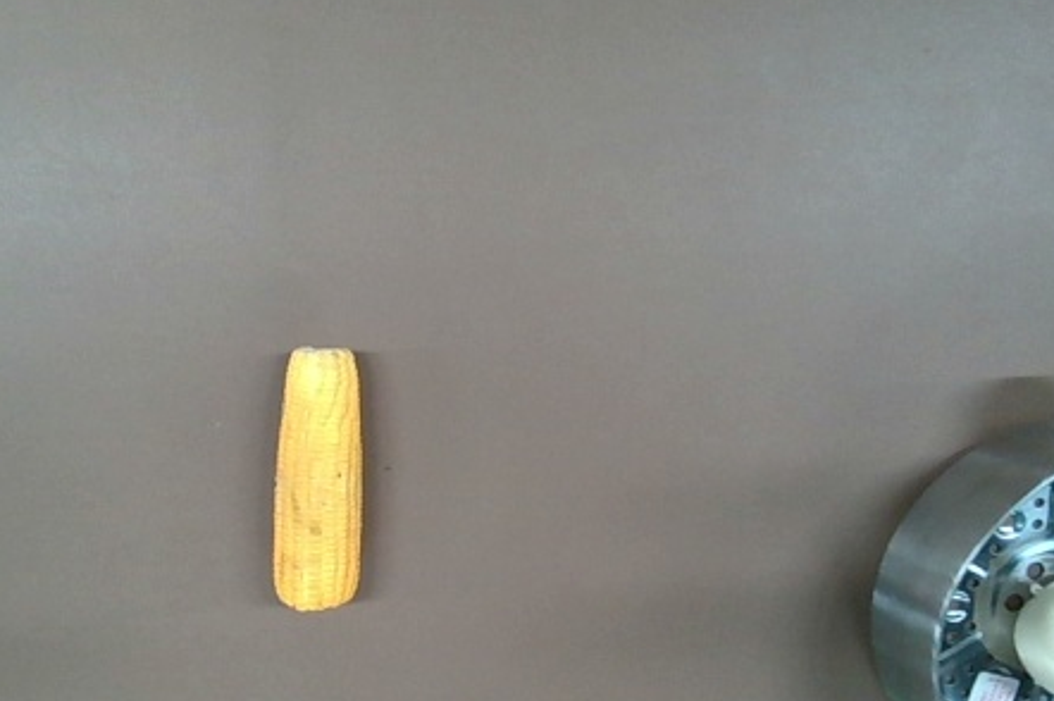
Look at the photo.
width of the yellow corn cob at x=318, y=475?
Roughly 4.7 centimetres
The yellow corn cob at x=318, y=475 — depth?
Roughly 52.0 centimetres
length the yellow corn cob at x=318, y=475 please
Roughly 15.0 centimetres
